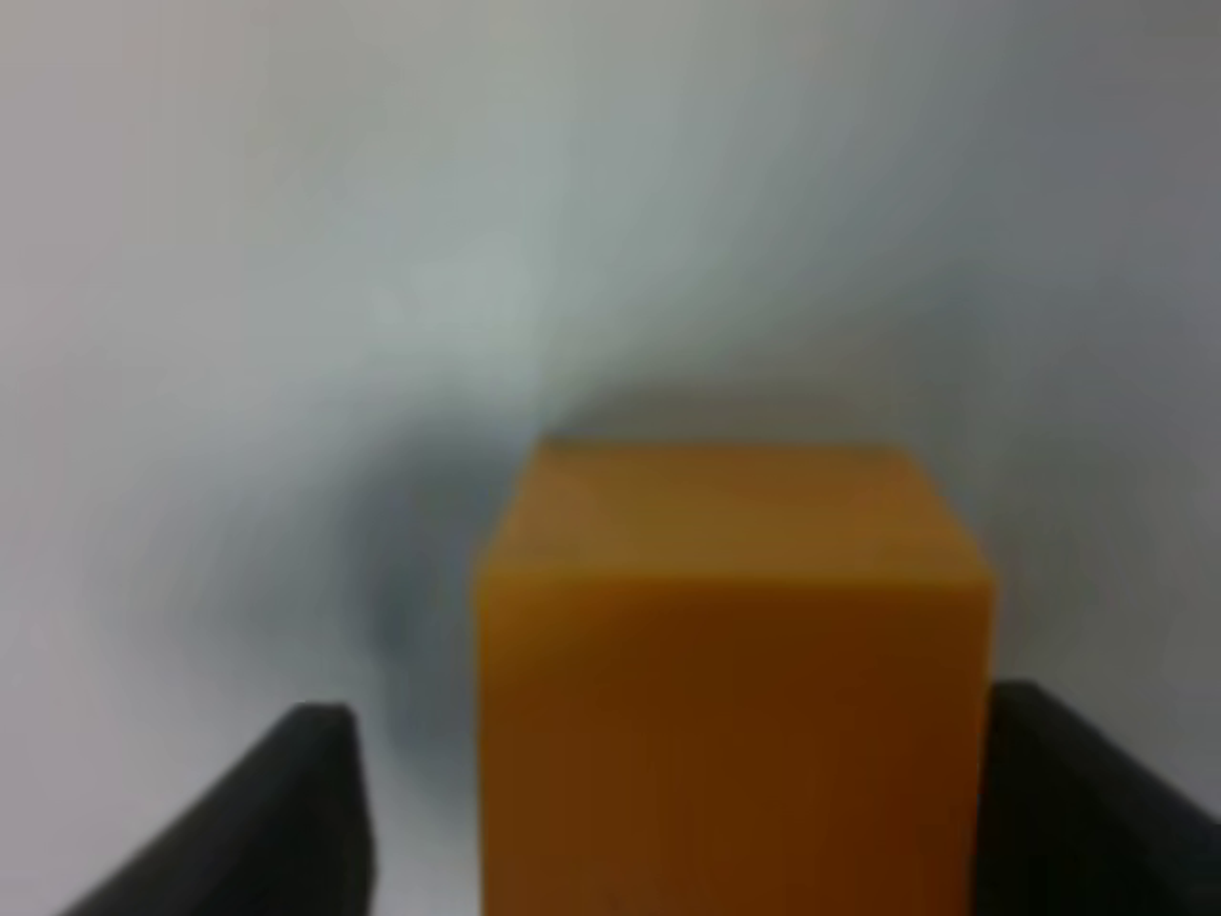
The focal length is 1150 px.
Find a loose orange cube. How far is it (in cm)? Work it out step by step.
Location: (733, 647)
Edge pixels: (479, 678), (987, 678)
Size in pixels = 987 - 479 = 508 px
True size ≈ 4.2 cm
Distance from the camera = focal length × true size / size in pixels = 1150 × 4.2 / 508 = 9.5 cm
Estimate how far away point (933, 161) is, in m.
0.126
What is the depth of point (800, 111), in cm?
12.6
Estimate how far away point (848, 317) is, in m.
0.131
